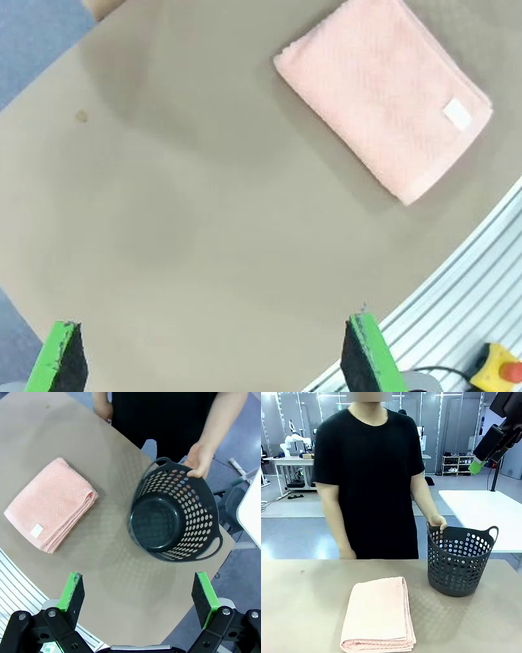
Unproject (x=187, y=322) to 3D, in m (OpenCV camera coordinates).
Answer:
(-0.098, 0.173, 0.614)

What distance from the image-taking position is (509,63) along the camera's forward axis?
667 mm

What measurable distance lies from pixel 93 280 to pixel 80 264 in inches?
1.14

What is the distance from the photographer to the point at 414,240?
0.63 meters

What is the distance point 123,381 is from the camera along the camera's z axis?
0.60 m

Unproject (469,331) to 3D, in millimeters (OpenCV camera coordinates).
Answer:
(383, 243, 768)

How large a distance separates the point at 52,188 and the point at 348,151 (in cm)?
42.6

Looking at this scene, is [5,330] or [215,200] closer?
[215,200]

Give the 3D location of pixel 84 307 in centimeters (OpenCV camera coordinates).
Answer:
(-24.6, 15.7, 61.1)

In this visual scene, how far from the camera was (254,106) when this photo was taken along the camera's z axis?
646 millimetres

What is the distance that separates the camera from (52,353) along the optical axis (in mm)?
115

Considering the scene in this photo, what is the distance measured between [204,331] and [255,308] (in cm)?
7.7

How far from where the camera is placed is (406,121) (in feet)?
1.95

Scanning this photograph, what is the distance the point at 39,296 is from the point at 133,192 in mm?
208

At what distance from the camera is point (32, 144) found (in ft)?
2.07

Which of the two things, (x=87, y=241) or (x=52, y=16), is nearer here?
(x=87, y=241)

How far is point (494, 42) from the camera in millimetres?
670

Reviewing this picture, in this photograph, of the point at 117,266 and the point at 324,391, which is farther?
the point at 324,391

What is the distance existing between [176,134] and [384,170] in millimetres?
288

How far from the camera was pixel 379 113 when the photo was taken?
1.983ft

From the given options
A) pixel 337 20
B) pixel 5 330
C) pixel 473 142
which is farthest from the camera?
pixel 5 330

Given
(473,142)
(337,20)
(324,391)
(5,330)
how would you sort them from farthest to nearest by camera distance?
(5,330)
(324,391)
(473,142)
(337,20)

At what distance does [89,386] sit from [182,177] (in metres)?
0.33
